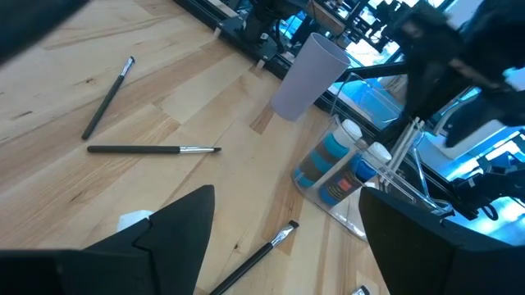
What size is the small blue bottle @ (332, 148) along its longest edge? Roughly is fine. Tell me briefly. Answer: Looks like 10 cm.
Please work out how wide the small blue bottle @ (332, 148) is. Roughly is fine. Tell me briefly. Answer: Roughly 3 cm.
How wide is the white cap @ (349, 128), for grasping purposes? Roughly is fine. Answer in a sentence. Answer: My estimate is 3 cm.
